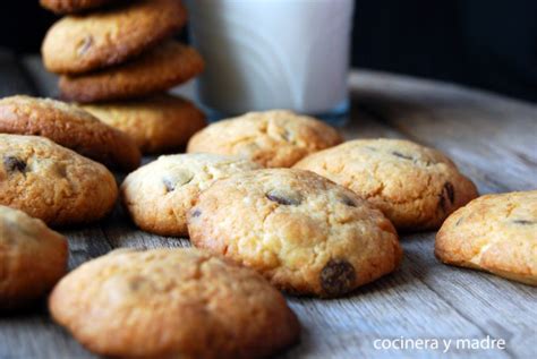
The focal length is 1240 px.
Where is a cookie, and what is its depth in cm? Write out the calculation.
Location: (173, 307)
Edges: (51, 296), (296, 318)
Span in the image = √((296 − 51)² + (318 − 296)²) = 246 px
True span ≈ 6.0 cm
Distance = focal length × true span / span in the image = 1240 × 6.0 / 246 = 30.2 cm
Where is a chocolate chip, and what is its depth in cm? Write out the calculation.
Location: (338, 278)
Edges: (326, 293), (348, 262)
Span in the image = √((348 − 326)² + (293 − 262)²) = 38 px
True span ≈ 1.1 cm
Distance = focal length × true span / span in the image = 1240 × 1.1 / 38 = 35.9 cm
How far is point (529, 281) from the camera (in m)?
0.347
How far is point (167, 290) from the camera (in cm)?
30.2
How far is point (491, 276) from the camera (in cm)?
35.6
